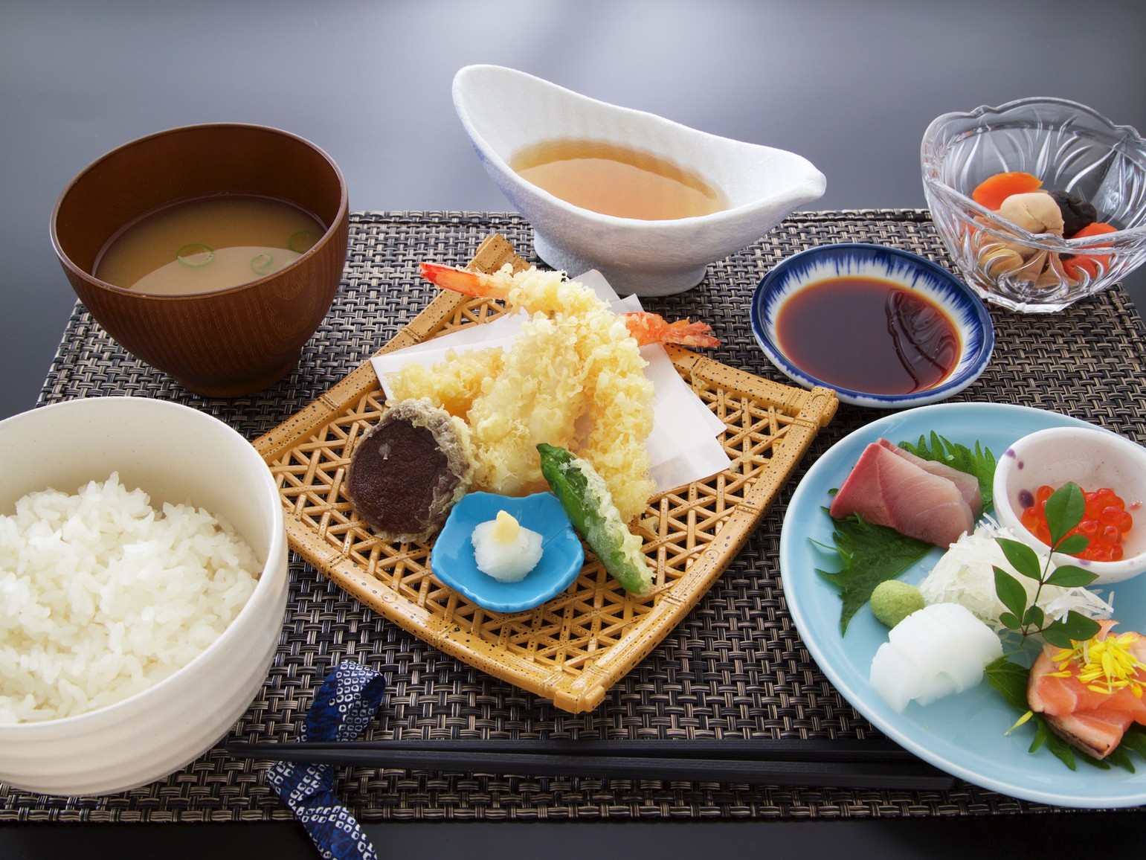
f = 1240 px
**Question:** How far into the scene is the blue and white soy sauce dish at (872, 326), counting from the camera (metres)? Number only.
**Answer:** 0.507

**Question:** How far does the black chopstick at (633, 762) extend at its longest (metres)? Number only.
**Answer:** 0.224

**Question:** Would the brown lacquer soup bowl at (217, 312) make it through a 0.2 m-wide passage? Return a boolean.
**Answer:** True

**Question:** Let me check the distance from the white boat-shaped bowl at (612, 237) to the blue and white soy sauce dish at (872, 326). Use metres. Number only.
**Answer:** 0.113

